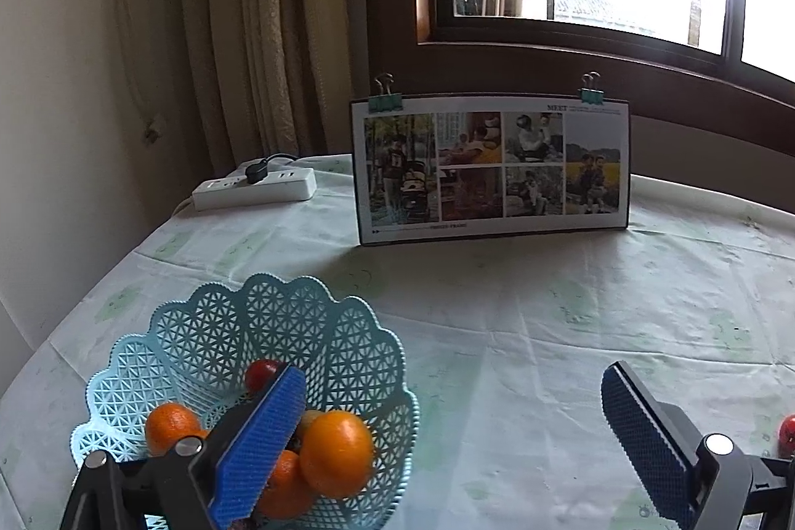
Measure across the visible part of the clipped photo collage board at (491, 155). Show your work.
Real size ≈ 13.8 cm
Opposite edges: (488, 97), (497, 234)
Apparent size = sqrt((497 - 488)^2 + (234 - 97)^2) = 137 px
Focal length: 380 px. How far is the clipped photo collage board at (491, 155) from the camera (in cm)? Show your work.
Distance = focal length * real size / apparent size = 380 * 13.8 / 137 = 38.3 cm
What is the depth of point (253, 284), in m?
0.238
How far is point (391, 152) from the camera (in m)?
0.347
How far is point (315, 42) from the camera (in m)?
0.617
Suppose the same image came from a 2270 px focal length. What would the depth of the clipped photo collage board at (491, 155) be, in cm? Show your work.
Distance = focal length * real size / apparent size = 2270 * 13.8 / 137 = 228.7 cm
